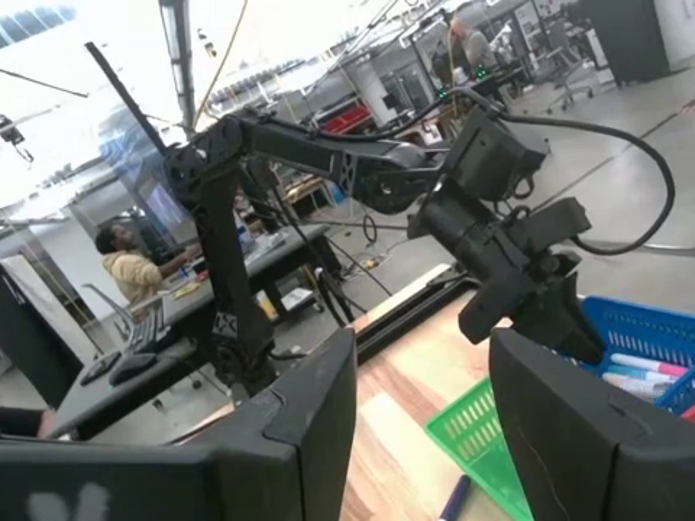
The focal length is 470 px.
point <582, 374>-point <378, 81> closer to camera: point <582, 374>
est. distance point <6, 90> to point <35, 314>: 5.9 feet
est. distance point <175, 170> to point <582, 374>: 1.8 feet
